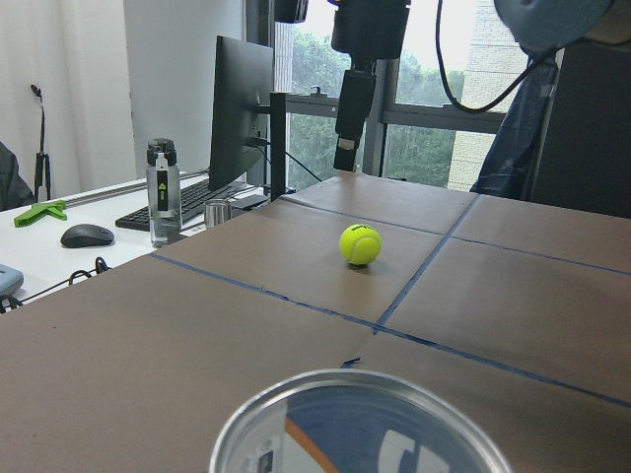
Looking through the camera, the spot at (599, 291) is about 0.71 m away.
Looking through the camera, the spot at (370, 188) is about 1.25 m away.
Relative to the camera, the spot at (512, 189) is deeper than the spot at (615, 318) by 1.54 m.
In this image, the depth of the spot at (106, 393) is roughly 0.44 m.
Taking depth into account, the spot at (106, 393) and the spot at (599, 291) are 0.70 m apart.
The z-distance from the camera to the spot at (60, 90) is 2.30 m.
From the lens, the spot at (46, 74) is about 2.24 m away.
